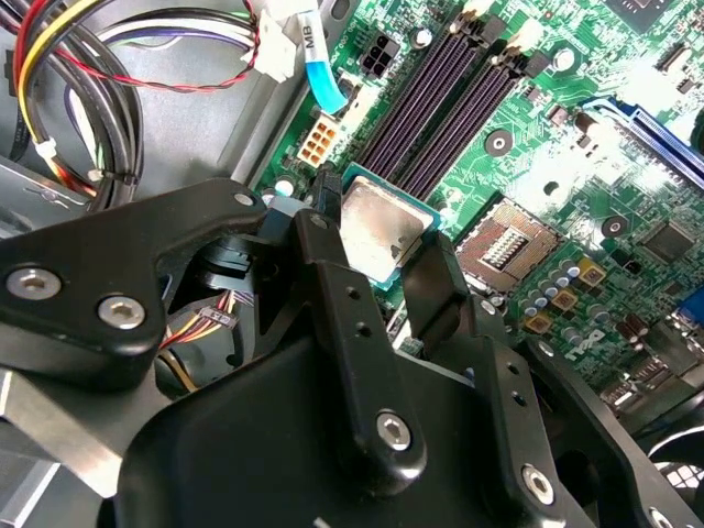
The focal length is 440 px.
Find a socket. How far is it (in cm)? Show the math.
Pixel: (507, 244)
Edges: (479, 280), (531, 216)
Span in the image = sqrt((531 - 479)^2 + (280 - 216)^2) = 82 px
True span ≈ 4.0 cm
Depth = focal length * true span / span in the image = 440 * 4.0 / 82 = 21.5 cm
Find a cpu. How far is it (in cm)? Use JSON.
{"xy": [380, 228], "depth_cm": 15.2}
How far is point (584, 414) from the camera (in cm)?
10.0
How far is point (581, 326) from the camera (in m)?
0.239
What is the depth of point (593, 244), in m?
0.213
